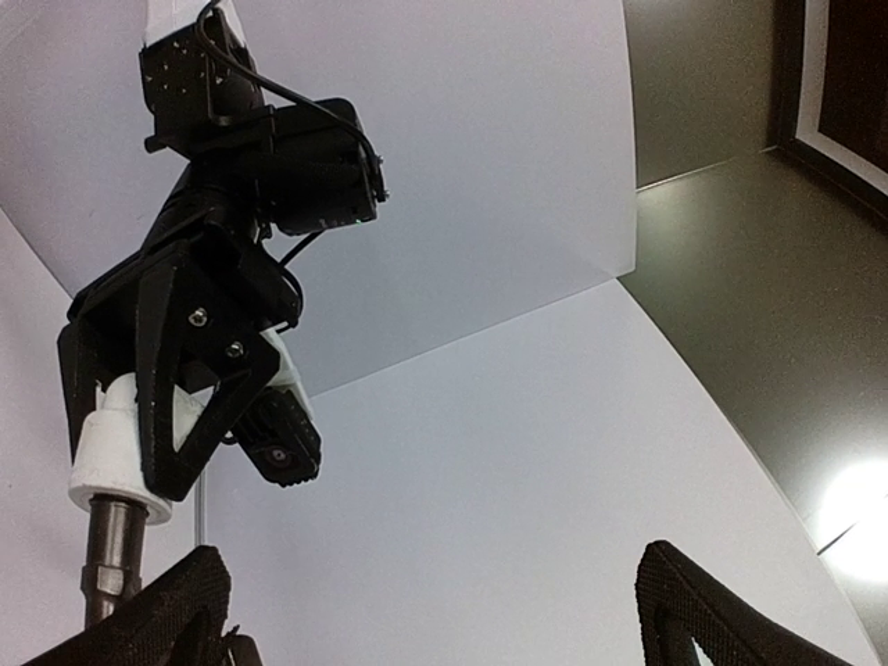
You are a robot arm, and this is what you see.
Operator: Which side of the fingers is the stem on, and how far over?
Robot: 99 mm left.
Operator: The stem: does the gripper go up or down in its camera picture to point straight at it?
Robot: Down.
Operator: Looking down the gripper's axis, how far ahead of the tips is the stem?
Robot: 8 mm.
